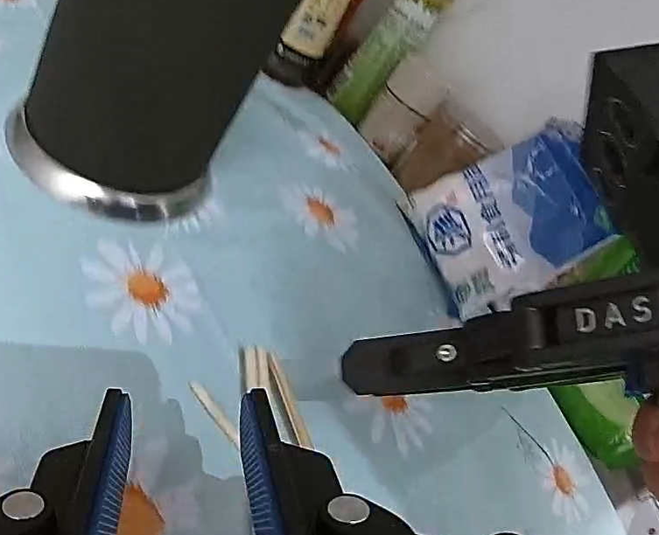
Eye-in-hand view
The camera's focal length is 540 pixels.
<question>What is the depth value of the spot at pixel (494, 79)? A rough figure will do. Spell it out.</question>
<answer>four hundred fifty-three millimetres</answer>
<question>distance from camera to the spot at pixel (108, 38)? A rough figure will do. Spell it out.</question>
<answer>one hundred ninety-three millimetres</answer>
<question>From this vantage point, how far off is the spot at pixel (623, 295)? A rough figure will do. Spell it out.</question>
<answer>one hundred twenty-one millimetres</answer>
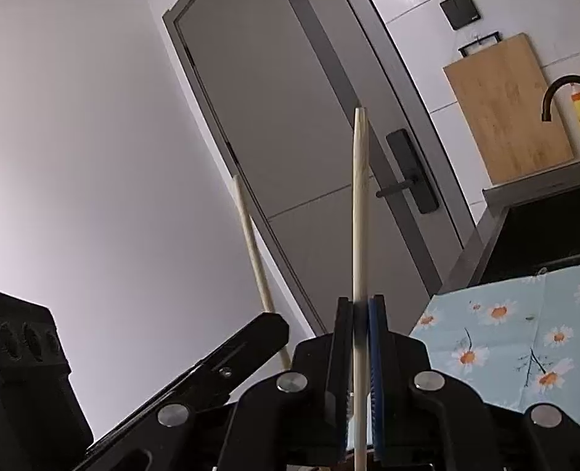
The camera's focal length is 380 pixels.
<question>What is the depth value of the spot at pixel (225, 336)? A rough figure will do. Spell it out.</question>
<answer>one thousand five hundred fifty-six millimetres</answer>
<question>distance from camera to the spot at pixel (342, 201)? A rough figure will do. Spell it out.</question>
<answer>one thousand three hundred seventy-one millimetres</answer>
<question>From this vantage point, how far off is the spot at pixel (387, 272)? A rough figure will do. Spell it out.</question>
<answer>one thousand three hundred eighty millimetres</answer>
